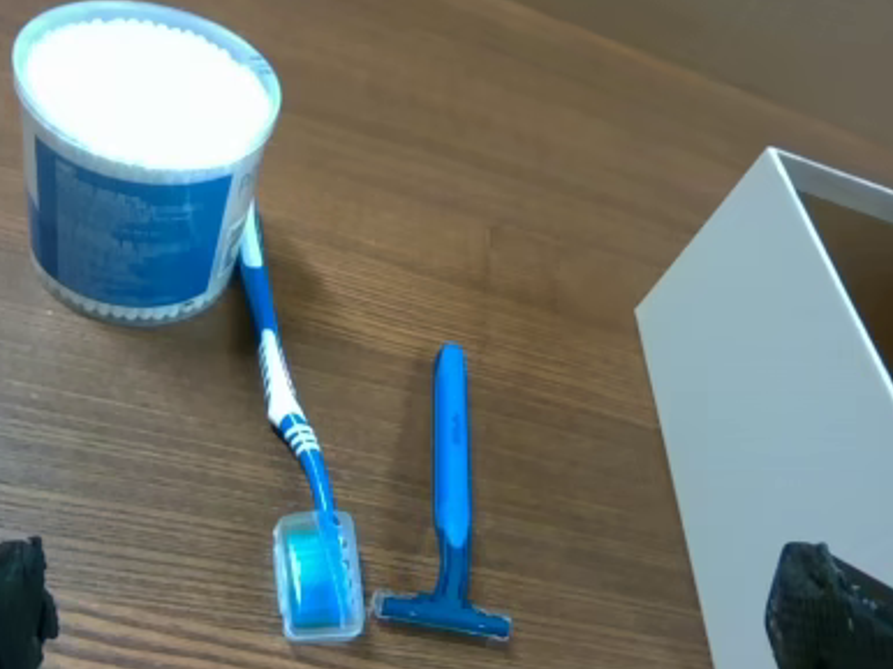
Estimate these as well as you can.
gripper aperture needed for the white-lidded blue jar, in millimeters? Digits only. Answer: 68
how far apart the white-lidded blue jar at (146, 91) and the blue toothbrush at (315, 556)
In millimeters, please. Digits only. Answer: 152
How long is the white-lidded blue jar physically, in millimeters? Digits only. Answer: 109
From this vantage point, how far off is the blue toothbrush at (315, 556), in millimeters? Digits only. Answer: 226
